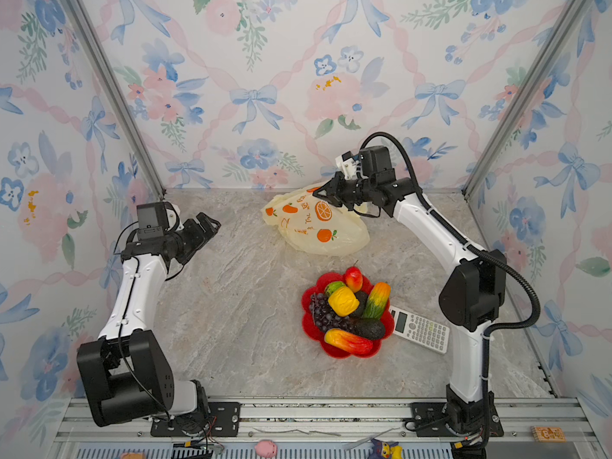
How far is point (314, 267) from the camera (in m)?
1.03
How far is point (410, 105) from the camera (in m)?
1.02
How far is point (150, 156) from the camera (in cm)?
115.9
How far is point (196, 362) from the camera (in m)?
0.84
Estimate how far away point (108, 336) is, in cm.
43.7
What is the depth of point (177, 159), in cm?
117.7
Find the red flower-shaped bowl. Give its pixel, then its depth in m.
(309, 327), 0.866 m
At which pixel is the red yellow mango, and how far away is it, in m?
(343, 340), 0.810 m
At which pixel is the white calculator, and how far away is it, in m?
(433, 335), 0.876 m
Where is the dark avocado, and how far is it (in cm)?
(372, 328), 82.9 cm
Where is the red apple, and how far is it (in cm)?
(354, 277), 91.7 cm
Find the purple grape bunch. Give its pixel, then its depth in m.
(323, 315), 0.883 m
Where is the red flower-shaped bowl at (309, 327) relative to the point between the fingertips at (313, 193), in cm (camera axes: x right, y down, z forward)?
-1.2, 36.3, -1.4
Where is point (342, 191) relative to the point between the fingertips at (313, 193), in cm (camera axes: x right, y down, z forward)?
6.7, 0.4, -8.3
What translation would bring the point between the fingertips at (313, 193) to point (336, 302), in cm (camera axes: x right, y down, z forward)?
5.7, 28.8, -4.3
